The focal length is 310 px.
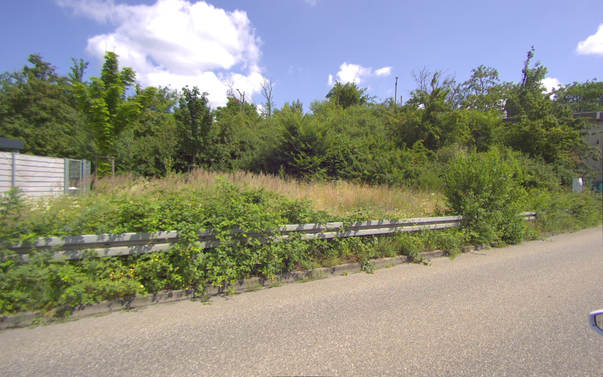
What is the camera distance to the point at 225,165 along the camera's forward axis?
22227 millimetres

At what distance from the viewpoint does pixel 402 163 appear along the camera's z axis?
1989cm

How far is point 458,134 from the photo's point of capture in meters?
23.4

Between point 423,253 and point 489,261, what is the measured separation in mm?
1354

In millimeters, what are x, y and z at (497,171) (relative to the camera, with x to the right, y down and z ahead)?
(6093, -576, 9728)

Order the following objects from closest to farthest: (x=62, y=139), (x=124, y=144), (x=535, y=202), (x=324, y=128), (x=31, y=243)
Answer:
(x=31, y=243) → (x=535, y=202) → (x=324, y=128) → (x=124, y=144) → (x=62, y=139)

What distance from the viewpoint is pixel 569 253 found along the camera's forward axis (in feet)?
25.5

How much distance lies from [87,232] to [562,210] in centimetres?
1681

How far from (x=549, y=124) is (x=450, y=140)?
314 inches

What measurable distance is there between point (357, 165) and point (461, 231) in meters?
12.1

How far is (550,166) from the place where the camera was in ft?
64.1

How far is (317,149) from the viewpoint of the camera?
20.4 metres

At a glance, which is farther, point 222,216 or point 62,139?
point 62,139

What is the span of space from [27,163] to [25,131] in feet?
59.5

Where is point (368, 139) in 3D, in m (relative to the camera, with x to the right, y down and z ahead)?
(4.82, -3.62, 23.00)

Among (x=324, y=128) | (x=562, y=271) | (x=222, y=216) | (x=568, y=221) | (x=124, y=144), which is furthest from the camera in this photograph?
(x=124, y=144)

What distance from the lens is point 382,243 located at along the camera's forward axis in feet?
23.0

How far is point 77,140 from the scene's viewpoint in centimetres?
2723

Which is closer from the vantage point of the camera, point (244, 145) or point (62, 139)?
point (244, 145)

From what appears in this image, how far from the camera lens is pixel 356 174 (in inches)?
792

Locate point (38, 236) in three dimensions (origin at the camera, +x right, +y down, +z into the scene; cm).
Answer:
(-337, 55, 393)

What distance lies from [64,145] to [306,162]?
21.9m

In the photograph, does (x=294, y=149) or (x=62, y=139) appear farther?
(x=62, y=139)
